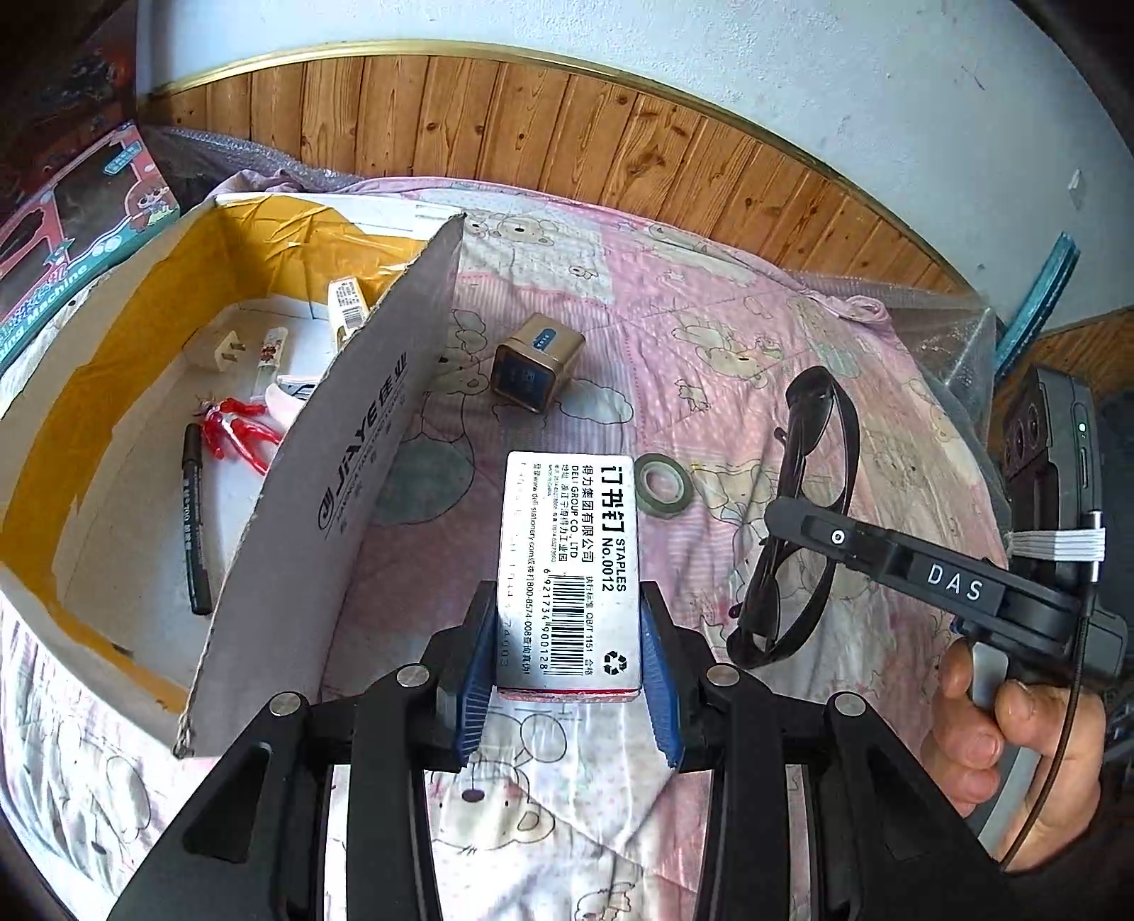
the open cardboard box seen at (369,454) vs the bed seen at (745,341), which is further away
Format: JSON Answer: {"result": "bed"}
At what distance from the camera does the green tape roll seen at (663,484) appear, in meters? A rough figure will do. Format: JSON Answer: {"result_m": 0.30}
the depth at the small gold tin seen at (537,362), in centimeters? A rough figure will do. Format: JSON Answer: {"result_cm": 28}
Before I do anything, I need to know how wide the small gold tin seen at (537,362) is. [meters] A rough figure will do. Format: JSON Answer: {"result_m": 0.05}
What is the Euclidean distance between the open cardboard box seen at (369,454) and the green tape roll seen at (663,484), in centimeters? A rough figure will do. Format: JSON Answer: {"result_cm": 20}
